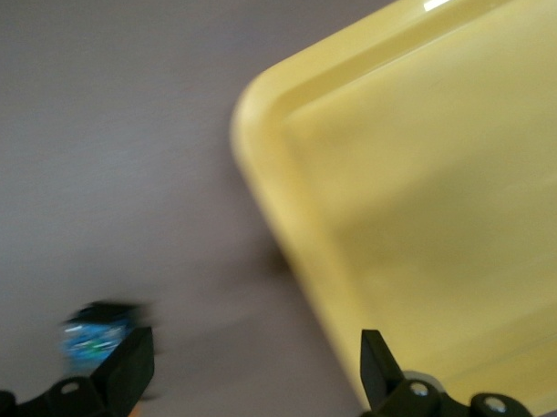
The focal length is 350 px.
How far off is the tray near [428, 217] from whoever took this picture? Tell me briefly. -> 22.2 centimeters or so.
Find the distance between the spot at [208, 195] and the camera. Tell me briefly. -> Close to 22.4 centimeters.
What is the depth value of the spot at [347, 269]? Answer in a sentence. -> Its depth is about 22.9 centimeters.
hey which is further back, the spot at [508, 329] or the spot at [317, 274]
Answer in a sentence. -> That's the spot at [508, 329].
